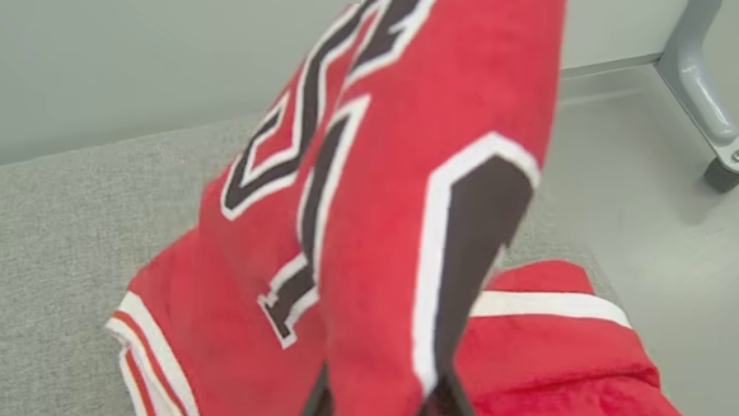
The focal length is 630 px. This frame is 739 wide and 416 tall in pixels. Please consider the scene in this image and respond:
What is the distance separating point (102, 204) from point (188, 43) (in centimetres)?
35.1

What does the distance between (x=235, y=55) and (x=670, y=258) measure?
632 mm

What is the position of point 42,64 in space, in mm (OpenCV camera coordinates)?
(-312, -136, 617)

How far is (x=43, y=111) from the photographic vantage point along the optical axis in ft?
2.164

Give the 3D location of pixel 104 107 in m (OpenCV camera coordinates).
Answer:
(-0.278, -0.104, 0.678)

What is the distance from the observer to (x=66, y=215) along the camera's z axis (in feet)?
1.078

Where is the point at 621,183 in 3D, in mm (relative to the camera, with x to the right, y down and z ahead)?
(358, -33, 916)

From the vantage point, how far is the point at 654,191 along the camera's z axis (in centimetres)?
92.7

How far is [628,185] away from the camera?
91.9 centimetres

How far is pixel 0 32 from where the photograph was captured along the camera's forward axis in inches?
22.84

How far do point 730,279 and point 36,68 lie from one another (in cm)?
89.3

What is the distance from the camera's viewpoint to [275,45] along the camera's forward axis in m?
0.680

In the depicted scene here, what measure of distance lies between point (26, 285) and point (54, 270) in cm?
1.4

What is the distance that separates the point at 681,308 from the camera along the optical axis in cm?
82.7

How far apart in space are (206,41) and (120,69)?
9.0cm

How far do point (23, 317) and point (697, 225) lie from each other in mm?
898

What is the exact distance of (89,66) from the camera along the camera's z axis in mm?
633

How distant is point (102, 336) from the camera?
282 mm
